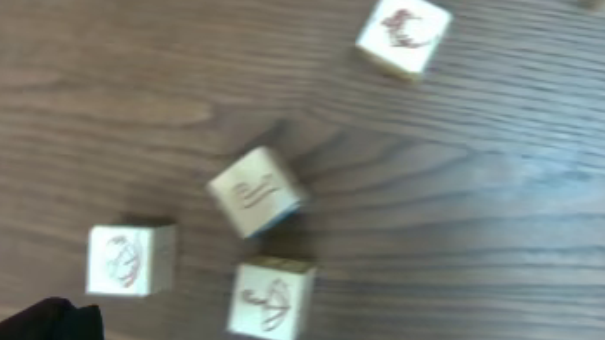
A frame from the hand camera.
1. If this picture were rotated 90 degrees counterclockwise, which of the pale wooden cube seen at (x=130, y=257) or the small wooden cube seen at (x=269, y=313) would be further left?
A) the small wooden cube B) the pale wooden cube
B) the pale wooden cube
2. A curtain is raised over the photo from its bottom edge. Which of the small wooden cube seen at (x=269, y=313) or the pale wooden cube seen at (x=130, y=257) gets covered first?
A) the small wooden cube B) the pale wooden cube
A) the small wooden cube
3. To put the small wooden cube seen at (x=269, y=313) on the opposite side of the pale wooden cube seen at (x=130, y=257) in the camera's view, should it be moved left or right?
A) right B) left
B) left
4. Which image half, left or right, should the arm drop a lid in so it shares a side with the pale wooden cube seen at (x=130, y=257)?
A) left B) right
A) left
